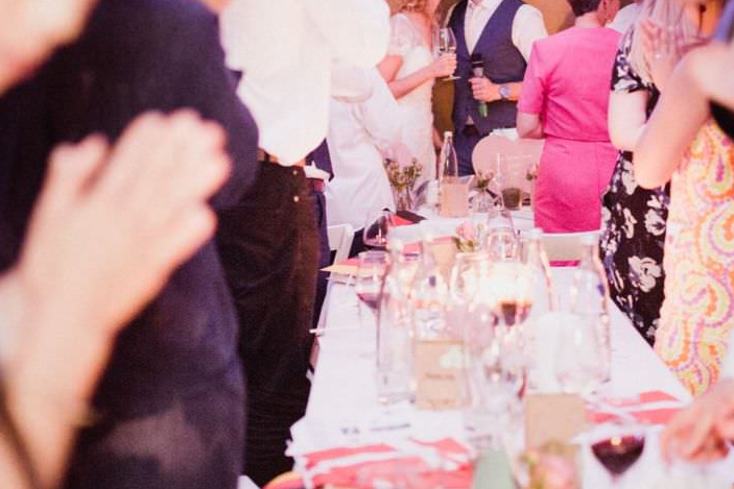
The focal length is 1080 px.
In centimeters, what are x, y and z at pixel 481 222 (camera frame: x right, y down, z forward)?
(31, -6, 296)

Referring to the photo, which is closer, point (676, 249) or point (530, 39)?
point (676, 249)

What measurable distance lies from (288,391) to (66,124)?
1762 millimetres

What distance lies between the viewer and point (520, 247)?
229 cm

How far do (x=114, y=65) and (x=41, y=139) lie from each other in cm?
15

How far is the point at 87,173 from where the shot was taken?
1.06 m

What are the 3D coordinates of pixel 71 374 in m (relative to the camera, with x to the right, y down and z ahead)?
(-0.25, 0.11, 0.93)

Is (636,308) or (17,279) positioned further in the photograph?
(636,308)

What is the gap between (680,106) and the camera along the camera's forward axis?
6.86 feet

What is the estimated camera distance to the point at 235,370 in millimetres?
1645

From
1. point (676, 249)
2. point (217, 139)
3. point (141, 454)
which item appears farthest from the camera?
point (676, 249)

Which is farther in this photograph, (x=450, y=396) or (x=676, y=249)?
(x=676, y=249)

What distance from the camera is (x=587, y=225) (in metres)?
3.70

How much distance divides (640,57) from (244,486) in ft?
5.24

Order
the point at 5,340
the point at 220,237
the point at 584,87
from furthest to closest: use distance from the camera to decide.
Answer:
the point at 584,87, the point at 220,237, the point at 5,340

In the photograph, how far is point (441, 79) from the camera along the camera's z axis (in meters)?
5.83

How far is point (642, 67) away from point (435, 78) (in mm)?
2069

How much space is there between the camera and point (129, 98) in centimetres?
147

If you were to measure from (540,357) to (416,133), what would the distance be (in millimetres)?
2998

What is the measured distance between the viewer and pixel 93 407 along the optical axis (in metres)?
1.48

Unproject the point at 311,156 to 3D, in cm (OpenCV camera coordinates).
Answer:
(-21, -34, 415)

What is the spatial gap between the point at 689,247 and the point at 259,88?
1.22 m

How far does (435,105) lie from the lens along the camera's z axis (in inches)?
239
